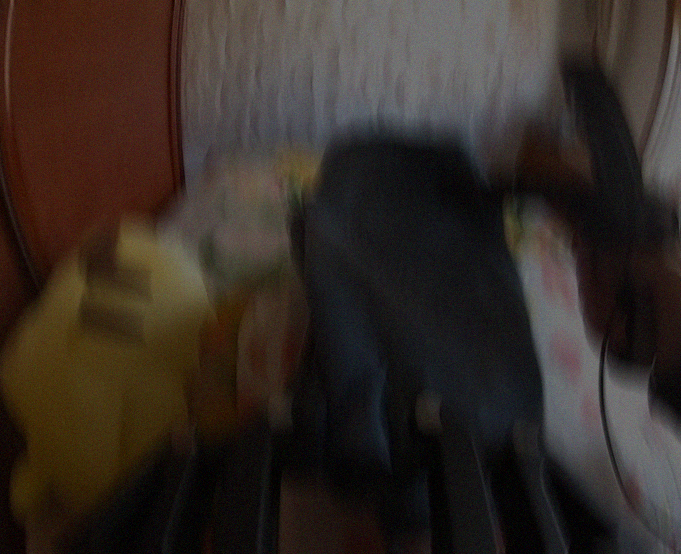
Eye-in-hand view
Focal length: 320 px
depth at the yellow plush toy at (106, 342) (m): 0.3
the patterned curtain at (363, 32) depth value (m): 1.4
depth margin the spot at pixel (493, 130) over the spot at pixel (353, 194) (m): 1.6
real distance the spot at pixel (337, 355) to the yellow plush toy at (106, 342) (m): 0.3
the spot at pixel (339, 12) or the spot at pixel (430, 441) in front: spot at pixel (430, 441)
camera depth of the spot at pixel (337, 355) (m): 0.1
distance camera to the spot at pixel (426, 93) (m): 1.7
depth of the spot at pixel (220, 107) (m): 1.7
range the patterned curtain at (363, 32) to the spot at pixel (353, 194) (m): 1.8
